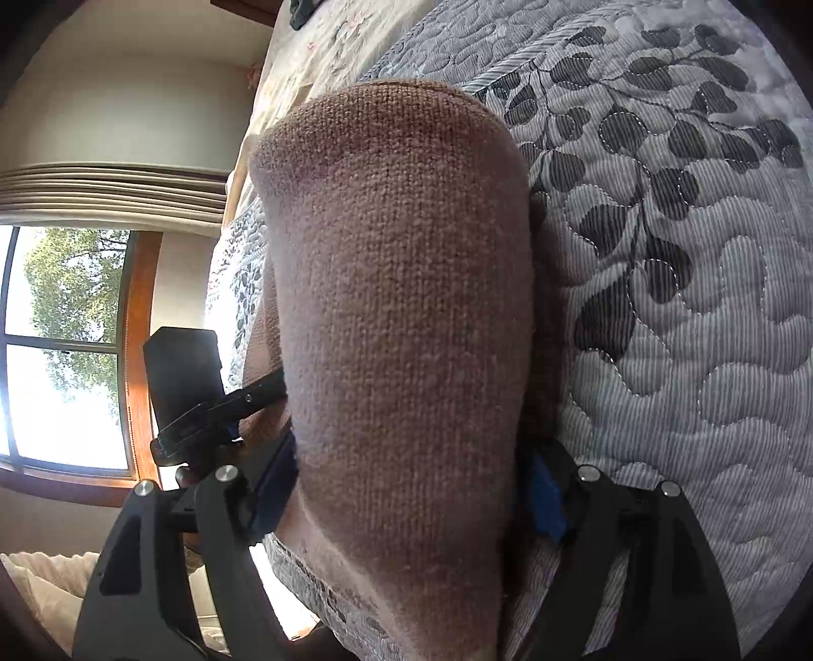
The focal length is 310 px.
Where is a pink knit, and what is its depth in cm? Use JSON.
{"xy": [402, 316], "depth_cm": 7.2}
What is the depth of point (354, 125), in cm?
7.0
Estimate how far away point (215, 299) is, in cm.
69.3
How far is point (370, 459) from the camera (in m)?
0.075
